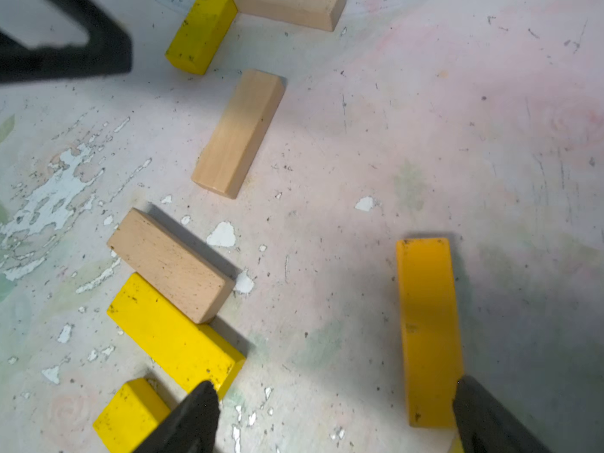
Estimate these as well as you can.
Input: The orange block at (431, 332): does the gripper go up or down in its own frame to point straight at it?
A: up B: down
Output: B
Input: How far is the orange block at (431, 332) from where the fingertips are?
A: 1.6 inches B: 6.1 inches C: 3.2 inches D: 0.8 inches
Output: C
